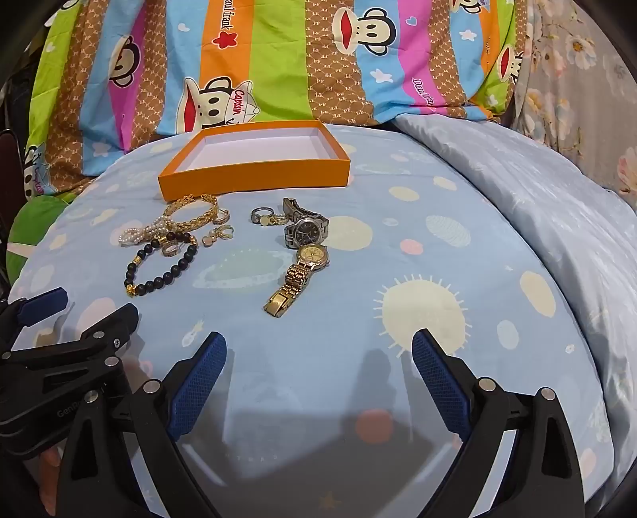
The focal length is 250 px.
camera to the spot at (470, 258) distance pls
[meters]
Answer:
0.189 meters.
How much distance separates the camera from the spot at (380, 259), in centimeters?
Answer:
18.1 centimeters.
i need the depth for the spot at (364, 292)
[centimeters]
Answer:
16.0 centimeters.
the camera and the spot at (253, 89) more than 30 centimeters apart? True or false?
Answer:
True.
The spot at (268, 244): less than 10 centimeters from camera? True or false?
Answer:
False.
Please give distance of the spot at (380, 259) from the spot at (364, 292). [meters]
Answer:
0.034 meters.
